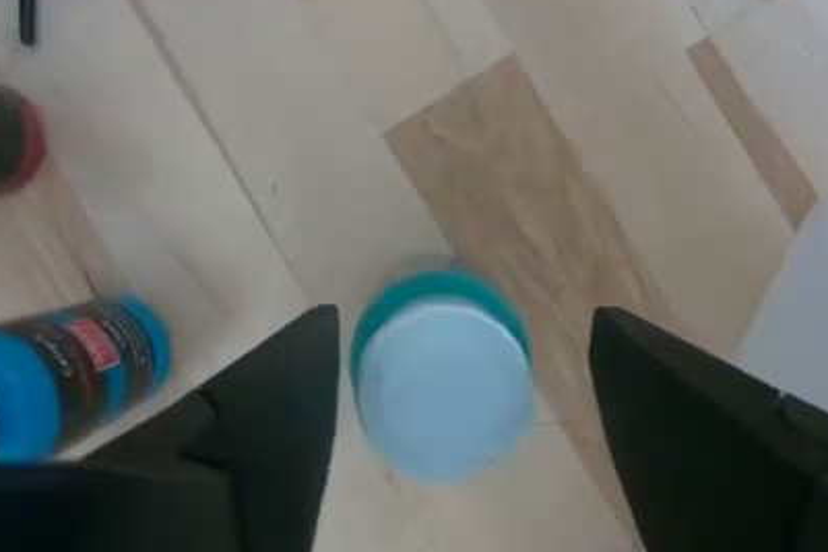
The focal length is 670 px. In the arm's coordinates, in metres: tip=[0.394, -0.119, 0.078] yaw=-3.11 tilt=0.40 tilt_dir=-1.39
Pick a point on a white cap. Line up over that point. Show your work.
White cap: at (442, 383)
Spot straight below the gripper: (483, 336)
Gap right in the picture ≈ -0.006 m
Gap up in the picture ≈ -0.006 m
Picture right, in the arm's axes = (cos(yaw), sin(yaw)) = (cos(-3.11), sin(-3.11)) = (-1.000, -0.032)
Picture up, in the arm's axes = (-sin(yaw), cos(yaw)) = (0.032, -1.000)
Move = gap right × picture right + gap up × picture up = -0.006 × (-1.000, -0.032) + (-0.006) × (0.032, -1.000) = (0.006, 0.006) m
Goal = tip + move = (0.394, -0.119) + (0.006, 0.006) = (0.400, -0.113) m
Distance to move = √(0.006² + 0.006²) = 0.008 m
Lined up to begin with (within 0.02 m)? 0.008 < 0.02, so yes
